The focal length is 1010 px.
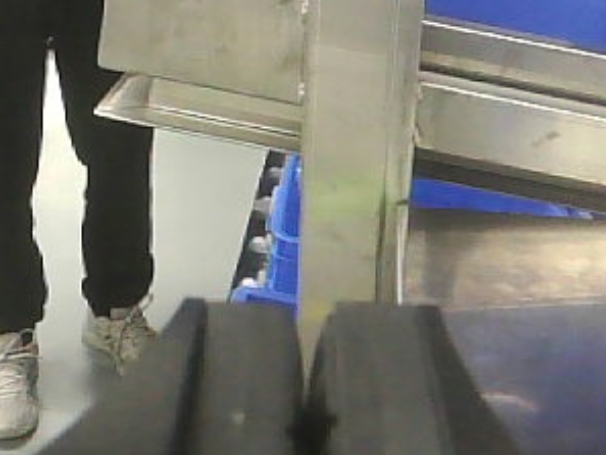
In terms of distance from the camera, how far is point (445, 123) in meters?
0.584

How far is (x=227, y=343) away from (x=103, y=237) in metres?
1.629

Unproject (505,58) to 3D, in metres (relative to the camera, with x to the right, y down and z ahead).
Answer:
(0.123, -0.103, 0.614)

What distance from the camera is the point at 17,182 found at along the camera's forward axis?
4.903ft

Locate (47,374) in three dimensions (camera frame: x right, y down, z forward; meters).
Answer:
(-0.427, 0.244, 1.713)

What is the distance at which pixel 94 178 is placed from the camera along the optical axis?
5.361ft

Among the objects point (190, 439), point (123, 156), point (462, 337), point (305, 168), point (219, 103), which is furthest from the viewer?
point (123, 156)

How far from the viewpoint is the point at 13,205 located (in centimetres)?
151.2

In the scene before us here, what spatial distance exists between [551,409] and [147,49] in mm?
341

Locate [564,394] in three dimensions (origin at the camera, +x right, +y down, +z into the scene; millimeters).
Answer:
(103, 66, 413)

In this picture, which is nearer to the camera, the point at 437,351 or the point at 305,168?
the point at 437,351

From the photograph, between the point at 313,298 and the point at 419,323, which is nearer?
the point at 419,323

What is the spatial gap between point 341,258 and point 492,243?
0.098m

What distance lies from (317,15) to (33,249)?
1.145 meters

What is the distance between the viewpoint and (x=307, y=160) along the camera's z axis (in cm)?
58.0

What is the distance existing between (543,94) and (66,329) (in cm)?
141.2

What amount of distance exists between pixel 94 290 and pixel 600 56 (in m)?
1.276

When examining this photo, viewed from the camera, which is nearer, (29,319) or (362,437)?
(362,437)

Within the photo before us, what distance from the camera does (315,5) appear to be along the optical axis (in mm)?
549

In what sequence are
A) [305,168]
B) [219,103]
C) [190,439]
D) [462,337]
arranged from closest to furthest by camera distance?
[190,439], [462,337], [305,168], [219,103]

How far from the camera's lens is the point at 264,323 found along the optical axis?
110mm

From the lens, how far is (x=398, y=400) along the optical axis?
0.308 feet

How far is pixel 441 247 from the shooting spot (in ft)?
1.788
